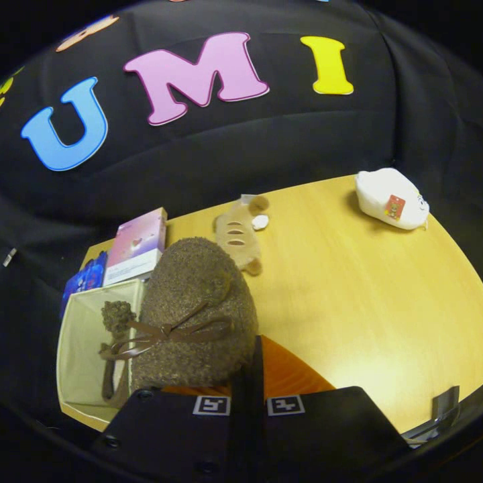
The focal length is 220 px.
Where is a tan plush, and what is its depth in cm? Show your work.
Pixel: (239, 235)
Endpoints: (214, 231), (256, 235)
Apparent size = sqrt((256 - 214)**2 + (235 - 231)**2) = 42 px
Physical size ~ 9.7 cm
Distance = focal length * physical size / apparent size = 220 * 9.7 / 42 = 50.8 cm
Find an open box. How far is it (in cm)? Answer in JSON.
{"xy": [84, 349], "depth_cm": 29.3}
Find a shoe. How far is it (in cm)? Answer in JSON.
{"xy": [195, 315], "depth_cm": 11.7}
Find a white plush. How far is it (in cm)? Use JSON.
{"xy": [393, 198], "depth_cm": 37.4}
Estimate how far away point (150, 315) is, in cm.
12.0
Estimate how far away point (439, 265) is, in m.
0.34
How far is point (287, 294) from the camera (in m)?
0.41
